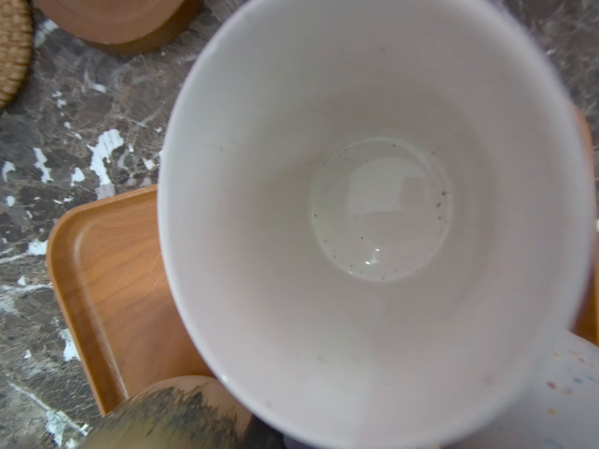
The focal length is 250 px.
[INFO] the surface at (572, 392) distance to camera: 8cm.
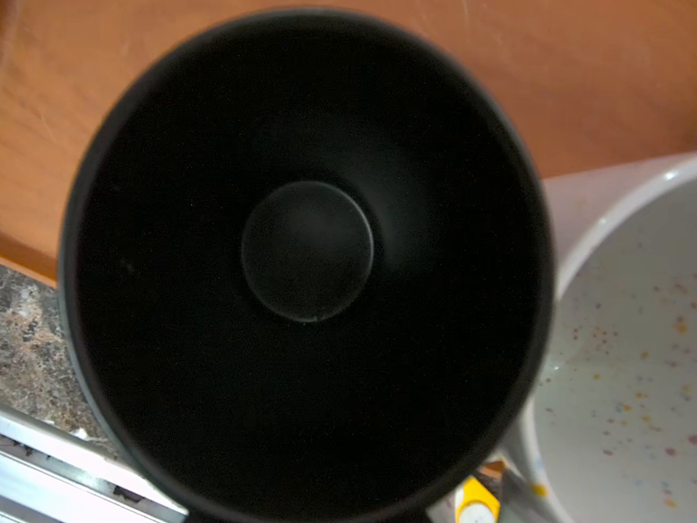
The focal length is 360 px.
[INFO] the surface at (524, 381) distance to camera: 7cm.
